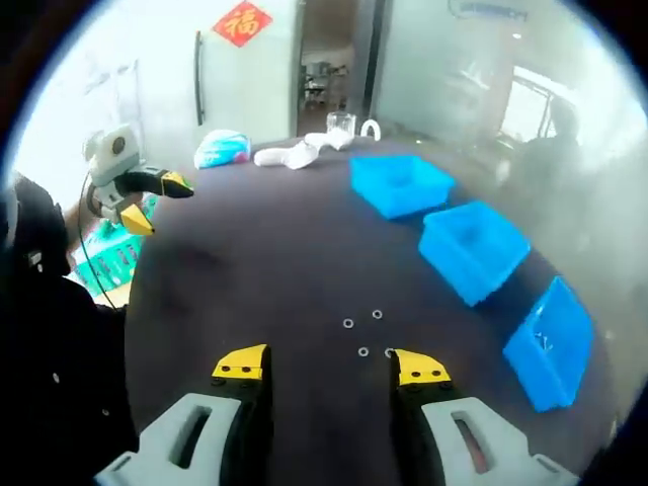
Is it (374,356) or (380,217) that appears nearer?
(374,356)

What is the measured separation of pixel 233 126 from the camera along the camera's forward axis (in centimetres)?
127.4

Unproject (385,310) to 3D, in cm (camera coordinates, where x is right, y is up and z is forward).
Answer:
(4.9, -6.0, 20.3)

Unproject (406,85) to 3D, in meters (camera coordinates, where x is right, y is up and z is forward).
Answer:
(0.220, 0.507, 0.494)

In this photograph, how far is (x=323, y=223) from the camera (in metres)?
0.29

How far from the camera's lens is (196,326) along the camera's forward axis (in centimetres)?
16.6

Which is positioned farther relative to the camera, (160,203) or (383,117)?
(383,117)

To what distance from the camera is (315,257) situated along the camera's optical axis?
24.5cm

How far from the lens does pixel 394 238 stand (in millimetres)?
283

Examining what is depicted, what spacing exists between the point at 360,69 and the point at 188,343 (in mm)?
865

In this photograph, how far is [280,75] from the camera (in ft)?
3.66

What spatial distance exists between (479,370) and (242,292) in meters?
0.26

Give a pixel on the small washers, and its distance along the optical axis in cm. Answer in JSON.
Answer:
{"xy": [362, 352], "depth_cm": 17.0}

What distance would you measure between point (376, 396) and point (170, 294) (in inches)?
9.11

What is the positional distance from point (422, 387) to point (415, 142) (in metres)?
0.82

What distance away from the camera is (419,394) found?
0.211 feet

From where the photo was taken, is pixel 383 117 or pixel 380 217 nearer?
pixel 380 217

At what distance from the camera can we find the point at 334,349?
170 mm
